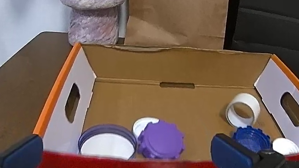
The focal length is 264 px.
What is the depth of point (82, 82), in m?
0.373
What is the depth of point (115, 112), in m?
0.370
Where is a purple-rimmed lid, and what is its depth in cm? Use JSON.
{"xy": [107, 145], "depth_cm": 29.9}
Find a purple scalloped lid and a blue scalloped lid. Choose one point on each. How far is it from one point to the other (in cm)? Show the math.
Purple scalloped lid: at (163, 143), depth ≈ 27.9 cm
Blue scalloped lid: at (251, 139), depth ≈ 29.7 cm
Difference in the image plane ≈ 11.7 cm
Depth difference = 29.7 − 27.9 = 1.8 cm
Total distance = √(difference in the image plane² + depth difference²) = √(11.7² + 1.8²) = 11.8 cm
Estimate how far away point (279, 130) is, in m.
0.336
